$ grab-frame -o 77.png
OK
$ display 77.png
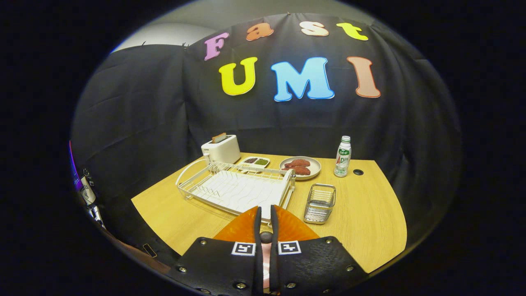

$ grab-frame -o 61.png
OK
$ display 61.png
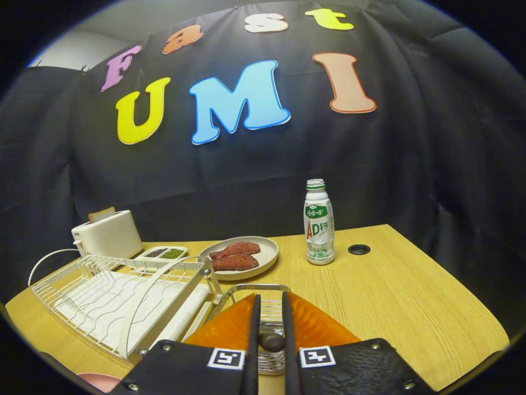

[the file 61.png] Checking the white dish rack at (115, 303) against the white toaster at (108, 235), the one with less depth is the white dish rack.
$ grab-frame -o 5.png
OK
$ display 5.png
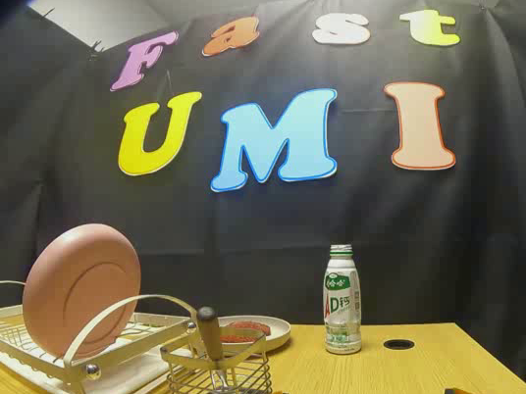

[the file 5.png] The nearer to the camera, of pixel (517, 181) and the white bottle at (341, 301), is the white bottle at (341, 301).
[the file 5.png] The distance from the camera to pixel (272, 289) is 71.7 cm.
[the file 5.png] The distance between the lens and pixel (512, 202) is 60.9 cm.
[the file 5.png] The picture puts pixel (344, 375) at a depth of 34.2 cm.
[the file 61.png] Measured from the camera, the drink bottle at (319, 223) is 38.2 cm away.
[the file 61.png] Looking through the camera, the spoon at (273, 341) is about 7.9 cm away.
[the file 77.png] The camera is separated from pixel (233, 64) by 70.9 cm.
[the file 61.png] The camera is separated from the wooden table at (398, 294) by 23.5 cm.
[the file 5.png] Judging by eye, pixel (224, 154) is 87.1 cm from the camera.
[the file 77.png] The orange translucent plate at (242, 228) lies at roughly 9.2 cm from the camera.
